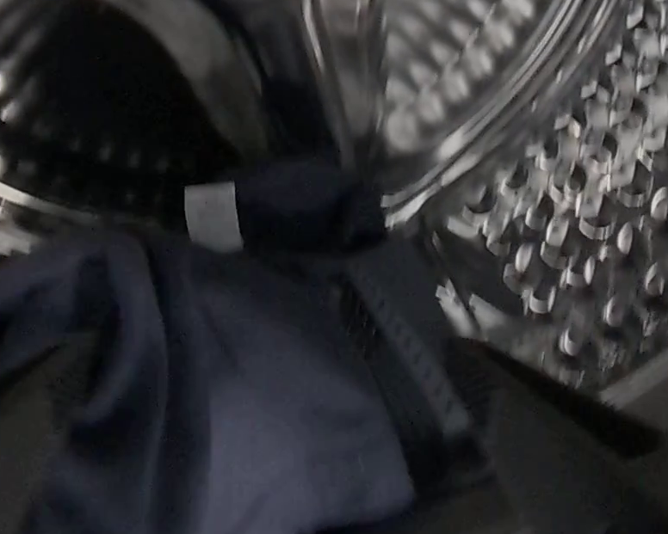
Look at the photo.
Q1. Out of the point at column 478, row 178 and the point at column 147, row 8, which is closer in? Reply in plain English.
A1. The point at column 147, row 8, I think.

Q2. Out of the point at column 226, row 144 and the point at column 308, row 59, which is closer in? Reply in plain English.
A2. The point at column 308, row 59, I think.

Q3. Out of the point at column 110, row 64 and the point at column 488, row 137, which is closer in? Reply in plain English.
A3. The point at column 110, row 64, I think.

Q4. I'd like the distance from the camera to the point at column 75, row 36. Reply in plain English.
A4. 16.7 cm from the camera.

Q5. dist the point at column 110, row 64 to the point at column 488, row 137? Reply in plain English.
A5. They're about 24.5 cm apart.

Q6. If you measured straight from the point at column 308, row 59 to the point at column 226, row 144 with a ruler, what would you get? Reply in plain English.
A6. That's roughly 7.1 cm.

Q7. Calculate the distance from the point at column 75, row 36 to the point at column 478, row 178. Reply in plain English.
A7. They're about 26.8 cm apart.

